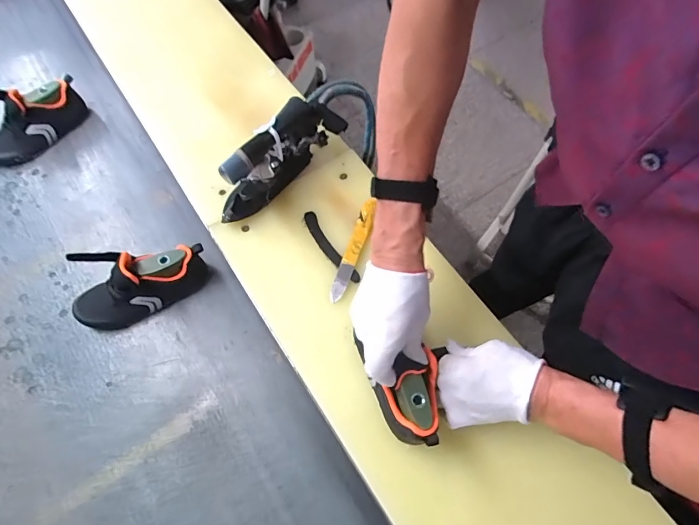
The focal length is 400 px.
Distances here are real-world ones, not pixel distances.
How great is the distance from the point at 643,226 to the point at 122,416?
642mm

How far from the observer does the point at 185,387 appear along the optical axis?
57.4 cm

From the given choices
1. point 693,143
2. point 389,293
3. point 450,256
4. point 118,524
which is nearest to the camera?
point 693,143

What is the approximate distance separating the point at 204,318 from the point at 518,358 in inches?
17.73

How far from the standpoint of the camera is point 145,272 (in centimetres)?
57.4

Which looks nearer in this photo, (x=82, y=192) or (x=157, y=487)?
(x=157, y=487)

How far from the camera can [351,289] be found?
0.579 metres

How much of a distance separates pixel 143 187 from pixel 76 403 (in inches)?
14.45

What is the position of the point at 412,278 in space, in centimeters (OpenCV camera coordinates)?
(6.7, 1.7, 42.6)

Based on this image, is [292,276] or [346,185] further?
[346,185]

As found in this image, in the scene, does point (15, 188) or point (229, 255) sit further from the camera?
point (15, 188)

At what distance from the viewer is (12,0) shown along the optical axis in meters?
1.056

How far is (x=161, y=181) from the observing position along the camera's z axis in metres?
0.728

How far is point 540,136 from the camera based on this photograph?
1639mm

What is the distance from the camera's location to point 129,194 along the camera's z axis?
0.717m

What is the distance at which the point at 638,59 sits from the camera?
23.9 cm

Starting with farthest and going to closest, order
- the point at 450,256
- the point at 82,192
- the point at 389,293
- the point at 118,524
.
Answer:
the point at 450,256 > the point at 82,192 > the point at 118,524 > the point at 389,293

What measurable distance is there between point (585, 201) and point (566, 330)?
0.958 feet

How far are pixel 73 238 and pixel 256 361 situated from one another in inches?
15.53

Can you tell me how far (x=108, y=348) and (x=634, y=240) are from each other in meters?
0.668

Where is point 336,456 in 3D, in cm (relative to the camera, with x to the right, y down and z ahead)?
(-1.7, 26.5, 55.1)

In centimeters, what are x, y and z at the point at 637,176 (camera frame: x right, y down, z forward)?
(18.9, -5.6, 26.4)

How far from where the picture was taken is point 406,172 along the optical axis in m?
0.398
